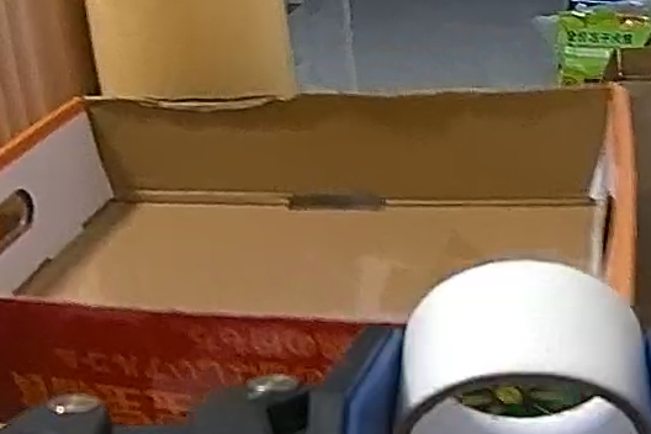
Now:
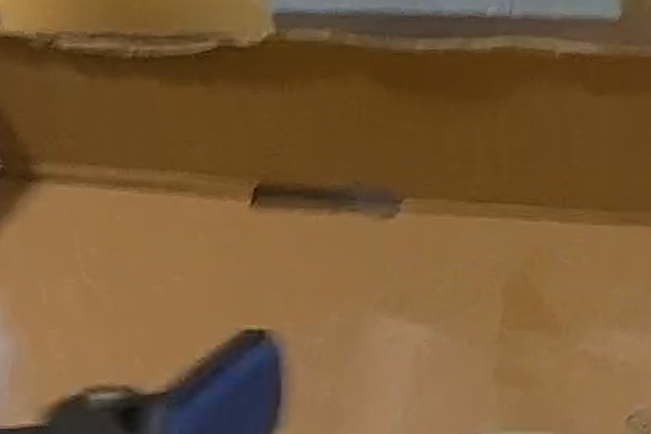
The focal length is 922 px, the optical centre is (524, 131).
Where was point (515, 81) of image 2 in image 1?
[453, 116]
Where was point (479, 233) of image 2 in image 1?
[435, 216]
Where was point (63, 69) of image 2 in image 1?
[163, 123]
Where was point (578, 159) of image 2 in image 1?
[496, 165]
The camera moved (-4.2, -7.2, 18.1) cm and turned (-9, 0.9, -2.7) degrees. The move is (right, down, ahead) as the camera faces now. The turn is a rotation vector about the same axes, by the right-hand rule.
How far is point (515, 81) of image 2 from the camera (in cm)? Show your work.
Match in image 1: (453, 116)
Lens distortion: small
Without the rotation = (453, 116) rotated by (9, -0.9, 2.7) degrees = (441, -34)
Parallax in y = -34 - 81 = -115 px
Pixels from centre = -34 - 131 = -165 px
Depth = (focal length * move down - pixels from centre * move ahead) / parallax = (922 * (-7.2) - (-165) * 18.1) / (-115) = (-6638.4 - (-2986.5)) / (-115) = -3651.9 / (-115) = 31.8 cm
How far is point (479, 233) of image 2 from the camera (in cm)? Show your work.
Match in image 1: (435, 216)
Lens distortion: small
Without the rotation = (435, 216) rotated by (9, -0.9, 2.7) degrees = (420, 66)
Parallax in y = 66 - 233 = -167 px
Pixels from centre = 66 - 131 = -65 px
Depth = (focal length * move down - pixels from centre * move ahead) / parallax = (922 * (-7.2) - (-65) * 18.1) / (-167) = (-6638.4 - (-1176.5)) / (-167) = -5461.9 / (-167) = 32.7 cm
